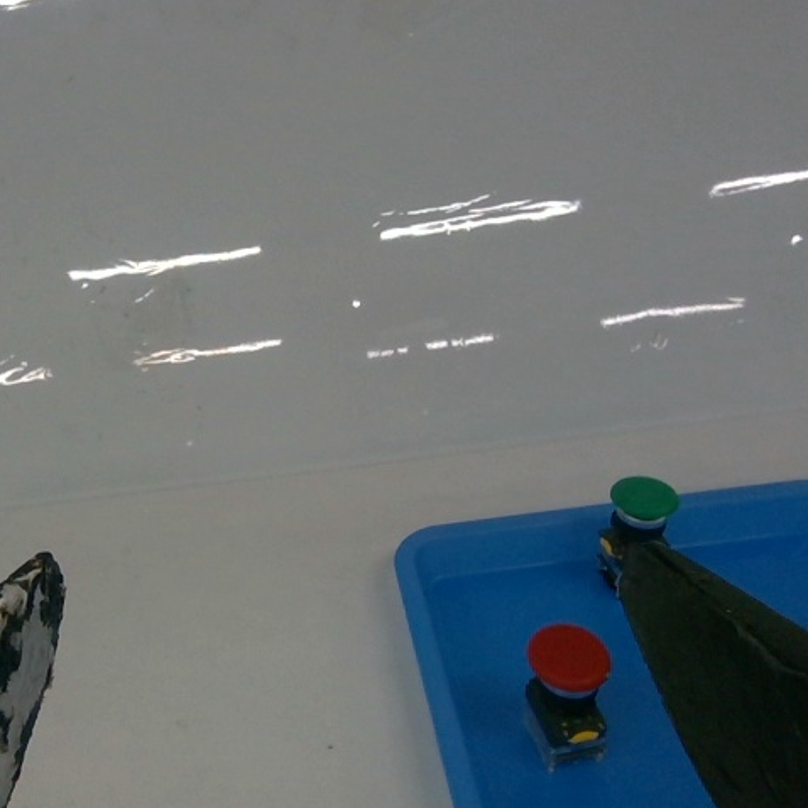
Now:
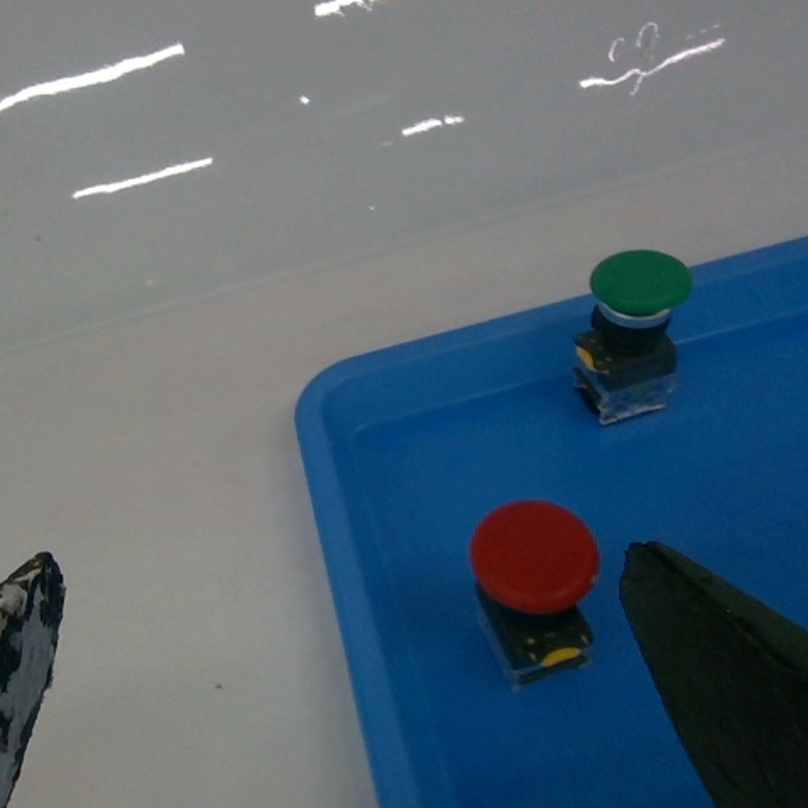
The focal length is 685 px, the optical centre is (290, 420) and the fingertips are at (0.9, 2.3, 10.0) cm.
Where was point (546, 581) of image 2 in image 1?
[576, 671]
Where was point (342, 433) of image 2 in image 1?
[426, 579]
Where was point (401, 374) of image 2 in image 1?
[473, 542]
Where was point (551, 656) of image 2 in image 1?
[579, 736]
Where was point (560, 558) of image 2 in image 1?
[585, 657]
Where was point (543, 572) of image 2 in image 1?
[575, 667]
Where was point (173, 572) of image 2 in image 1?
[293, 665]
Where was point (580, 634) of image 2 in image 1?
[598, 722]
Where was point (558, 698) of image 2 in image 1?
[581, 780]
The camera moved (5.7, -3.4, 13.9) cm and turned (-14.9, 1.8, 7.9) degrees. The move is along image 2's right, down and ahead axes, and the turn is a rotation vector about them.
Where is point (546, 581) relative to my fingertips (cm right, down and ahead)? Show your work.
Match in image 1: (576, 671)
Lens distortion: small
With the camera's turn undone = (576, 671) rotated by (14.9, -1.8, -7.9) degrees = (555, 444)
Parallax in y = 444 - 581 = -137 px
Pixels from centre = 444 - 420 = 24 px
Depth = (focal length × move down - pixels from centre × move ahead) / parallax = (685 × (-3.4) - 24 × 13.9) / (-137) = (-2329 - 333.6) / (-137) = -2662.6 / (-137) = 19.4 cm
Right of the camera = (x - centre x) × depth / focal length = (546 - 290) × 19.4 / 685 = 7.3 cm
Down from the camera = (y - centre y) × depth / focal length = (581 - 420) × 19.4 / 685 = 4.6 cm
From the fingertips = (right, down, depth) - fingertips = (7.3, 4.6, 19.4) - (0.9, 2.3, 10.0) = (6.4, 2.3, 9.4) cm
Between the fingers? no
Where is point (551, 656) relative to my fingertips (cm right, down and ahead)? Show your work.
Match in image 1: (579, 736)
Lens distortion: small
With the camera's turn undone = (579, 736) rotated by (14.9, -1.8, -7.9) degrees = (560, 501)
Parallax in y = 501 - 656 = -155 px
Pixels from centre = 501 - 420 = 81 px
Depth = (focal length × move down - pixels from centre × move ahead) / parallax = (685 × (-3.4) - 81 × 13.9) / (-155) = (-2329 - 1125.9) / (-155) = -3454.9 / (-155) = 22.3 cm
Right of the camera ≈ 8.6 cm
Down from the camera ≈ 7.8 cm
From the fingertips = (right, down, depth) - fingertips = (8.6, 7.8, 22.3) - (0.9, 2.3, 10.0) = (7.7, 5.5, 12.3) cm
Between the fingers? no
